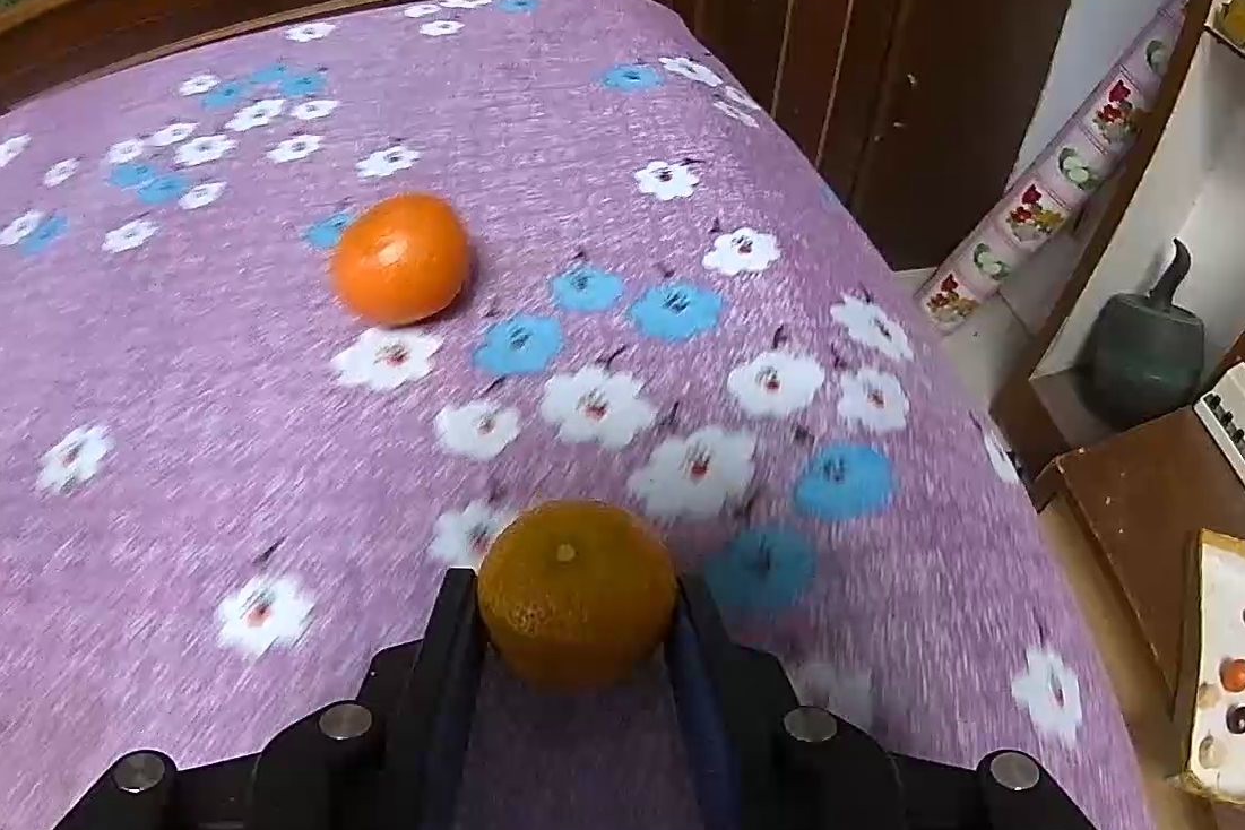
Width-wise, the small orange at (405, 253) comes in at 4 centimetres.
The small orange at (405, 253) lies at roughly 17 centimetres from the camera.
